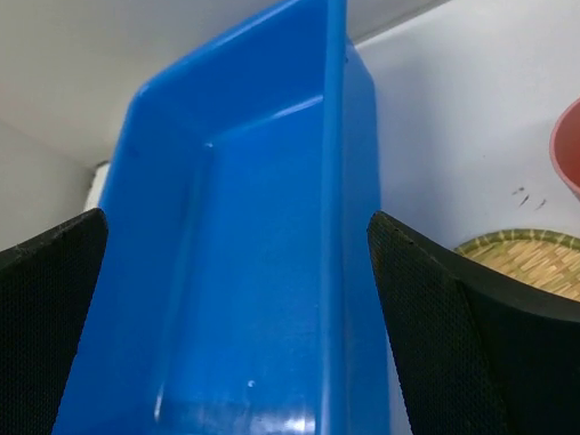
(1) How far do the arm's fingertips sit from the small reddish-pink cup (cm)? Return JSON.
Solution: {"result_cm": 26.8}
